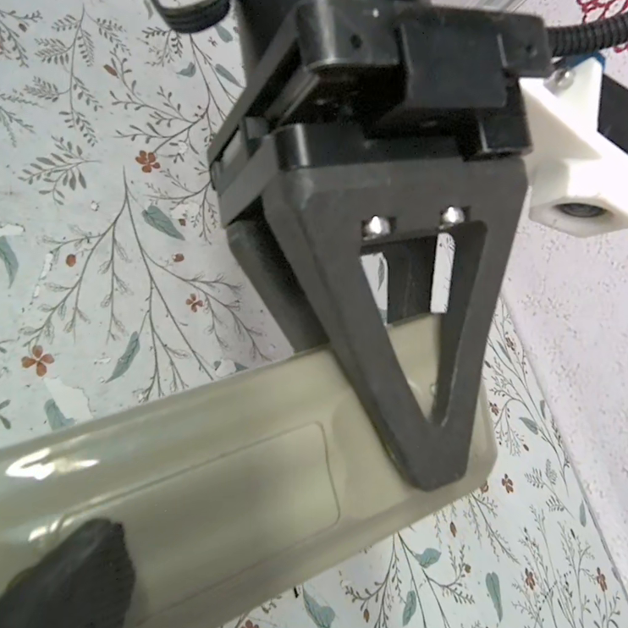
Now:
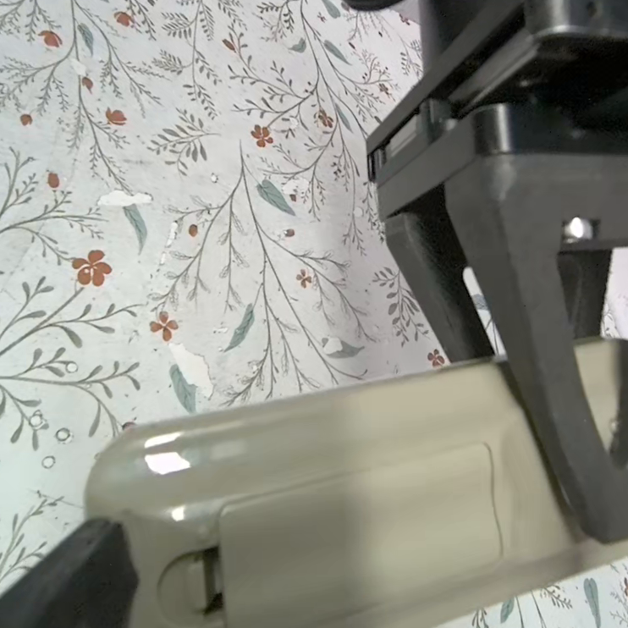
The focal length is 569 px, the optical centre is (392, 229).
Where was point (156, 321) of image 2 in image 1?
[28, 356]
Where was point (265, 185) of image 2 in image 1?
[151, 211]
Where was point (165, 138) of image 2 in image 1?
[39, 167]
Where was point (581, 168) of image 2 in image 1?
[373, 174]
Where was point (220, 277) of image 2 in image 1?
[101, 306]
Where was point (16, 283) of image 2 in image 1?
out of view
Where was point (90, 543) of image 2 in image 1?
on the gripper
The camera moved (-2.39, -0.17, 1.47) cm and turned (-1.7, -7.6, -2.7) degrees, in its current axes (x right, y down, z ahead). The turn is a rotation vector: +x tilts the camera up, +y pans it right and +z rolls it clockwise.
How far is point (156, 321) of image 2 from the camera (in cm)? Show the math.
Match in image 1: (28, 356)
Lens distortion: small, but non-square pixels can throw off triangulation
Depth by eye ≈ 30.8 cm
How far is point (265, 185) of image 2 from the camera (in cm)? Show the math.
Match in image 1: (151, 211)
Lens distortion: small
Without the rotation = (151, 211) rotated by (1.7, 7.6, 2.7) degrees = (237, 186)
Shift in x = 237 − 265 = -28 px
Pixels from centre = 237 − 392 = -155 px
Depth = (focal length × move right − pixels from centre × move ahead) ÷ shift = (569 × (-2.39) − (-155) × 1.47) ÷ (-28) = (-1359.91 − (-227.85)) ÷ (-28) = -1132.06 ÷ (-28) = 40.4 cm
